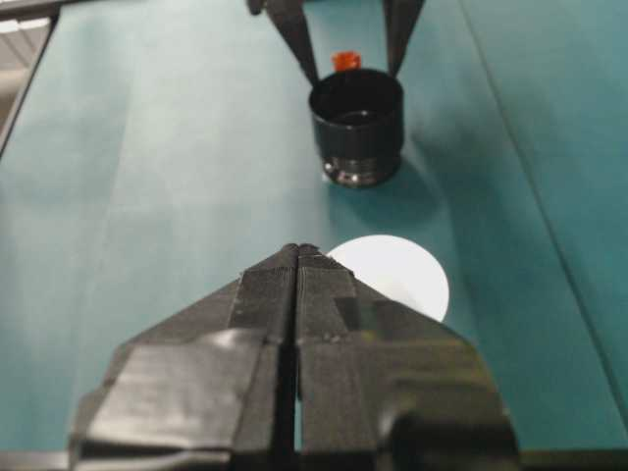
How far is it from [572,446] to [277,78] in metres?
0.421

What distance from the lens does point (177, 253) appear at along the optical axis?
463 mm

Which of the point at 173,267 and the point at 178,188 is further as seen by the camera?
the point at 178,188

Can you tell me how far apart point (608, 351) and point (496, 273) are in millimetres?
87

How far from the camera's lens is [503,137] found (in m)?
0.500

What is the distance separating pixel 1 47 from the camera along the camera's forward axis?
31.01 inches

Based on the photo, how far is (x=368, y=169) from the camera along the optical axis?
460 mm

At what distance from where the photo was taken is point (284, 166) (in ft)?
1.675

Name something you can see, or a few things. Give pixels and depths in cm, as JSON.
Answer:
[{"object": "paper cup", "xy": [397, 276], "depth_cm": 36.5}]

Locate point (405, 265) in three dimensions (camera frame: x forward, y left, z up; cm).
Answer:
(35.7, -4.6, -0.1)

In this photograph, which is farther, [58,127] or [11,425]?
[58,127]

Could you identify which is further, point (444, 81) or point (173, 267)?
point (444, 81)

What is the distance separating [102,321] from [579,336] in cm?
31.9

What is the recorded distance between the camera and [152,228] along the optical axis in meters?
0.483

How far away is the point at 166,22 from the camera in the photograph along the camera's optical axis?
0.690 m

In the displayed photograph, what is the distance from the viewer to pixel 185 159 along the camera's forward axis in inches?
20.94

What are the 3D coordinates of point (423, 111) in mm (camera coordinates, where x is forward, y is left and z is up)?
(534, -84, 133)

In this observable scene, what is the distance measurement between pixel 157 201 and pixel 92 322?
0.119 m
